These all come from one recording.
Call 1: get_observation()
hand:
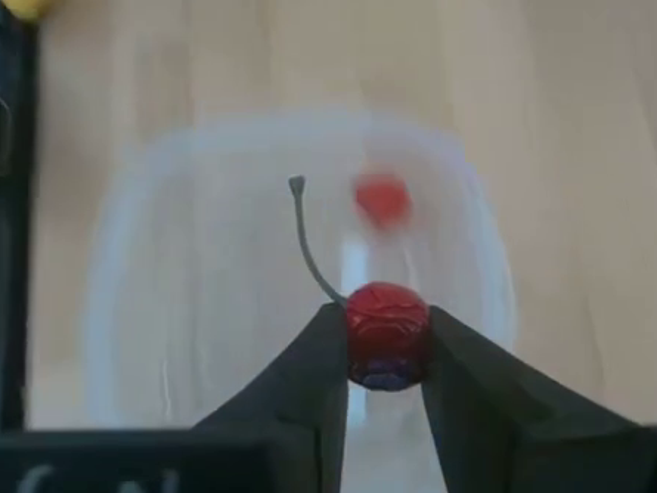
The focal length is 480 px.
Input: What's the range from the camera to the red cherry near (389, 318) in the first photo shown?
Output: It's about 9.8cm away.
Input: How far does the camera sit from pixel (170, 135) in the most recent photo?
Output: It's 26.8cm away.
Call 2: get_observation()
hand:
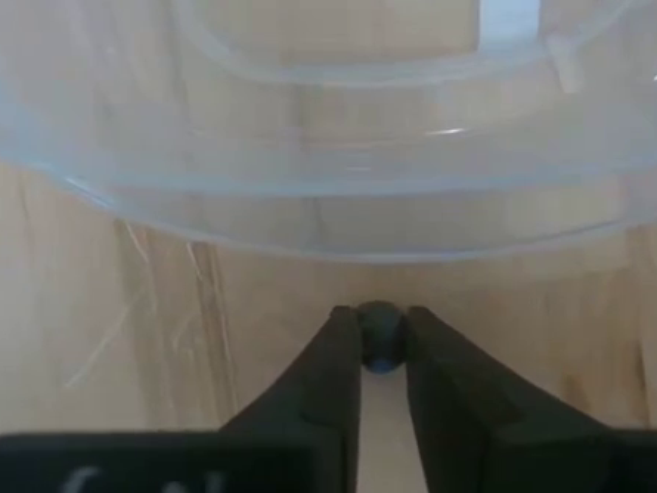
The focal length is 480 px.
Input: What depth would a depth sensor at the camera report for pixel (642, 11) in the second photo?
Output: Roughly 9.7cm from the viewpoint.
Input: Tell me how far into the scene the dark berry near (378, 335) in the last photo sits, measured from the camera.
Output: That's 10.4cm.
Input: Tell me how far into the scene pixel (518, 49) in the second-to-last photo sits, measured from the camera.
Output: That's 25.0cm.
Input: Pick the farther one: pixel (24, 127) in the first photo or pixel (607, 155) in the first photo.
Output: Probably pixel (24, 127) in the first photo.
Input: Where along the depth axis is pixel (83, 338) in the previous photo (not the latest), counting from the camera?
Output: Estimated at 25.0cm.
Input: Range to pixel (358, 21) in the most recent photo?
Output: Somewhere near 10.4cm.
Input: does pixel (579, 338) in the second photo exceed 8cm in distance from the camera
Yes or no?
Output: Yes.
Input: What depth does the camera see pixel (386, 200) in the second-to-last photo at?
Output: It's about 22.0cm away.
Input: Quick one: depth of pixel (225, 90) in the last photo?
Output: The depth is 11.0cm.
